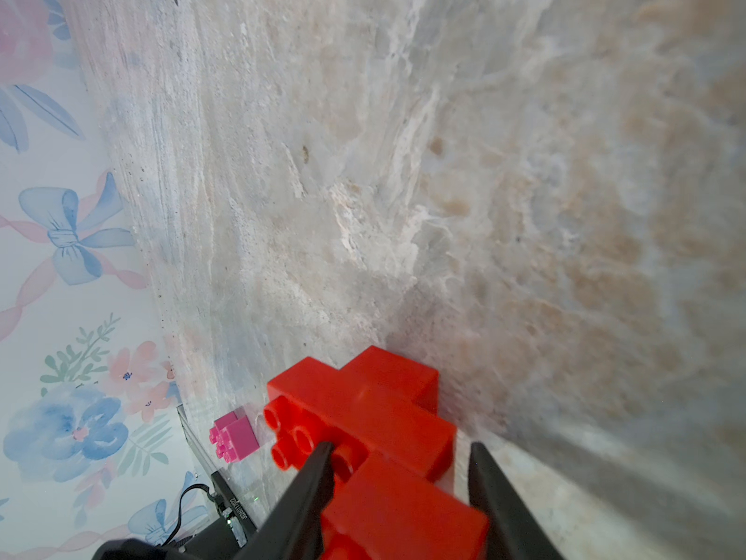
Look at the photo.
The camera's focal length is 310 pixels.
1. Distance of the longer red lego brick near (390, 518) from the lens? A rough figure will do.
6 cm.
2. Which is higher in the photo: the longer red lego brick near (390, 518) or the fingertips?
The fingertips.
